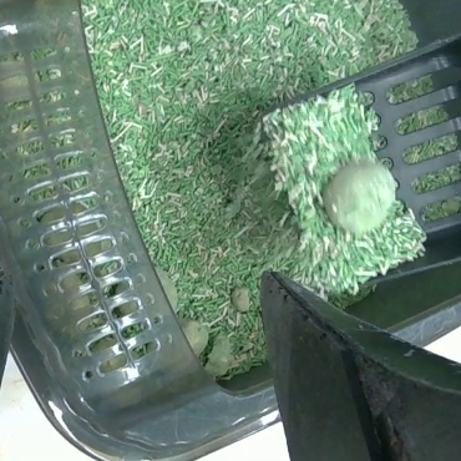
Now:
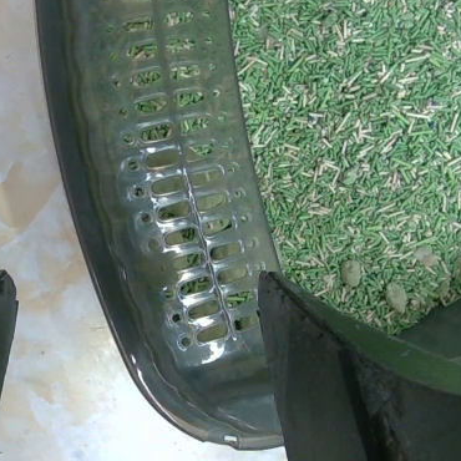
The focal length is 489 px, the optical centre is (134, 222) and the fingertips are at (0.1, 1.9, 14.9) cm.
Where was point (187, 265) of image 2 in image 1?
[83, 305]
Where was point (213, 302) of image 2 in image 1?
[110, 335]
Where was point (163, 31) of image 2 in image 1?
[41, 108]
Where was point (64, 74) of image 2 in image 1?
out of view
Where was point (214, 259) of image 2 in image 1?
[108, 297]
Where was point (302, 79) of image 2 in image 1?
[174, 136]
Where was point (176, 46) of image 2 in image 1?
[60, 118]
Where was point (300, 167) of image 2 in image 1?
[184, 211]
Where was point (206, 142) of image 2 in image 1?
[89, 197]
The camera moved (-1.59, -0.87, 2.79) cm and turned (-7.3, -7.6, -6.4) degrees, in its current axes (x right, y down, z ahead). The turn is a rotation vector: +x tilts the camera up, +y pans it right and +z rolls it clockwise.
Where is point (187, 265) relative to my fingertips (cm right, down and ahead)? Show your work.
Same point in image 1: (83, 305)
Lens distortion: small
With the camera's turn undone = (83, 305) rotated by (7.3, 7.6, 6.4) degrees = (143, 239)
Parallax in x = 143 − 187 = -44 px
Pixels from centre = 143 − 134 = 9 px
Depth = (focal length × move right − pixels from centre × move ahead) ÷ parallax = (489 × (-1.59) − 9 × 2.79) ÷ (-44) = (-777.51 − 25.11) ÷ (-44) = -802.62 ÷ (-44) = 18.2 cm
Right of the camera = (x − centre x) × depth ÷ focal length = (187 − 134) × 18.2 ÷ 489 = 2.0 cm
Down from the camera = (y − centre y) × depth ÷ focal length = (265 − 222) × 18.2 ÷ 489 = 1.6 cm
From the fingertips = (right, down, depth) − fingertips = (2.0, 1.6, 18.2) − (0.1, 1.9, 14.9) = (1.9, -0.3, 3.3) cm
Is that point where the fingertips would close? no
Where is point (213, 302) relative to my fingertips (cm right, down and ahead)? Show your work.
Same point in image 1: (110, 335)
Lens distortion: small
With the camera's turn undone = (110, 335) rotated by (7.3, 7.6, 6.4) degrees = (166, 271)
Parallax in x = 166 − 213 = -47 px
Pixels from centre = 166 − 134 = 32 px
Depth = (focal length × move right − pixels from centre × move ahead) ÷ parallax = (489 × (-1.59) − 32 × 2.79) ÷ (-47) = (-777.51 − 89.28) ÷ (-47) = -866.79 ÷ (-47) = 18.4 cm
Right of the camera = (x − centre x) × depth ÷ focal length = (213 − 134) × 18.4 ÷ 489 = 3.0 cm
Down from the camera = (y − centre y) × depth ÷ focal length = (302 − 222) × 18.4 ÷ 489 = 3.0 cm
From the fingertips = (right, down, depth) − fingertips = (3.0, 3.0, 18.4) − (0.1, 1.9, 14.9) = (2.9, 1.1, 3.5) cm
Is that point where the fingertips would close? no
